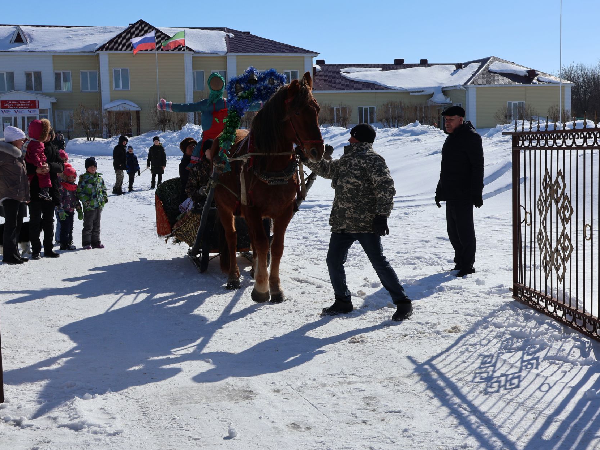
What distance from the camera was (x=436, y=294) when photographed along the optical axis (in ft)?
23.8

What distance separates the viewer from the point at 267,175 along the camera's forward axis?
6954 millimetres

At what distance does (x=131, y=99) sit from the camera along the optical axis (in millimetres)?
46921

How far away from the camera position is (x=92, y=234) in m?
11.1

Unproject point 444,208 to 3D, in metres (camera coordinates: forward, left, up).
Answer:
(13.68, -2.79, 0.33)

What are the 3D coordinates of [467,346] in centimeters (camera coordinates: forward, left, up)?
(553, -132, -96)

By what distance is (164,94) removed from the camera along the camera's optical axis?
153ft

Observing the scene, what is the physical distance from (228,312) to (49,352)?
5.96 feet

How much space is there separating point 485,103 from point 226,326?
42988mm

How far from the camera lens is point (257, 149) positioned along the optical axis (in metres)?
7.03

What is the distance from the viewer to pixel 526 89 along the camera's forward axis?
1841 inches

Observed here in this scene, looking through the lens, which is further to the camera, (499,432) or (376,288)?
(376,288)

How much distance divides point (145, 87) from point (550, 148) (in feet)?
143

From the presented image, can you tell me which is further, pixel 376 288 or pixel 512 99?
pixel 512 99

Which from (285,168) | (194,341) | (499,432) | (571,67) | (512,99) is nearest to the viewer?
(499,432)

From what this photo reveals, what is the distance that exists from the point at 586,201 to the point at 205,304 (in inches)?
334

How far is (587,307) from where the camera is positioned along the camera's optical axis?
6.40 meters

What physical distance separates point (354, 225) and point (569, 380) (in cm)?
235

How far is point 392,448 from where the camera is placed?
3.69m

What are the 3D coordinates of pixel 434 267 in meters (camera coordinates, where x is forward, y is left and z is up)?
(8.65, -1.65, -0.52)

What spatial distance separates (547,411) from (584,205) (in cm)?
167

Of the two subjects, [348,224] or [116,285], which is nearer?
[348,224]

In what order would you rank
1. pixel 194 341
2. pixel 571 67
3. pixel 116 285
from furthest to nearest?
1. pixel 571 67
2. pixel 116 285
3. pixel 194 341
